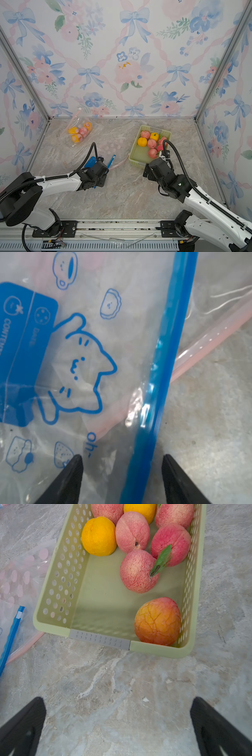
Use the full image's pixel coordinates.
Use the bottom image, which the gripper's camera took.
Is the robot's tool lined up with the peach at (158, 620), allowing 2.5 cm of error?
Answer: no
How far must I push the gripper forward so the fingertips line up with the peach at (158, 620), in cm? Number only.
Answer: 12.2
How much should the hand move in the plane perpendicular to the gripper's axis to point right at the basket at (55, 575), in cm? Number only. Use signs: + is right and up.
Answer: [-10.6, 3.2]
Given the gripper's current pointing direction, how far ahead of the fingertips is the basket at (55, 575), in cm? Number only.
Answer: 19.3
